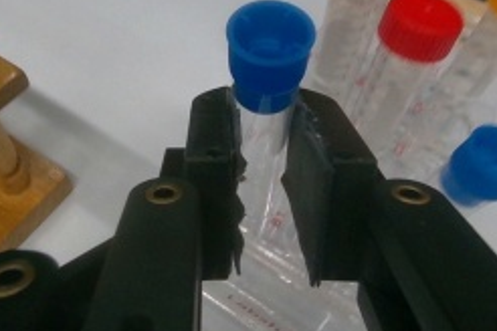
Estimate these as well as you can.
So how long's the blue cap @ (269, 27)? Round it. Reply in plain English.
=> The estimated length of the blue cap @ (269, 27) is 2 cm.
